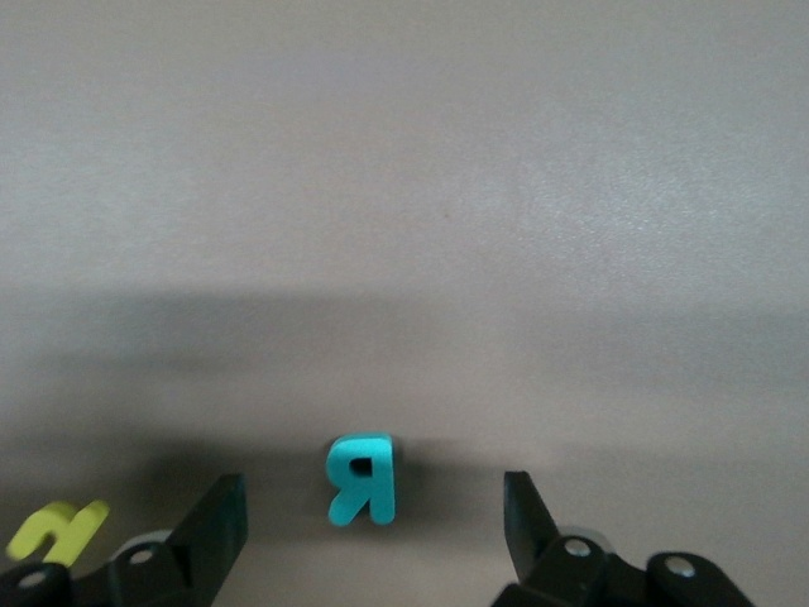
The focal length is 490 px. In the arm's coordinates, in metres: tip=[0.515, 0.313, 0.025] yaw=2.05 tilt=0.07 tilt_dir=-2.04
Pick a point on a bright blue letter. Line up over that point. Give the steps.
Bright blue letter: pixel (360, 458)
Going straight down, the gripper lands at: (380, 460)
Error right in the image ~ -0.009 m
Error up in the image ~ -0.001 m
Image right, in the arm's axes = (cos(yaw), sin(yaw)) = (cos(2.05), sin(2.05)) = (-0.461, 0.887)
Image up, in the arm's axes = (-sin(yaw), cos(yaw)) = (-0.887, -0.461)
Move = error right * image right + error up * image up = -0.009 * (-0.461, 0.887) + (-0.001) * (-0.887, -0.461) = (0.005, -0.008) m
New position = tip + move = (0.515, 0.313) + (0.005, -0.008) = (0.520, 0.305) m
Distance to move = sqrt(0.005**2 + (-0.008)**2) = 0.009 m
Lined up before moving (within 0.02 m)? 0.009 < 0.02, so yes
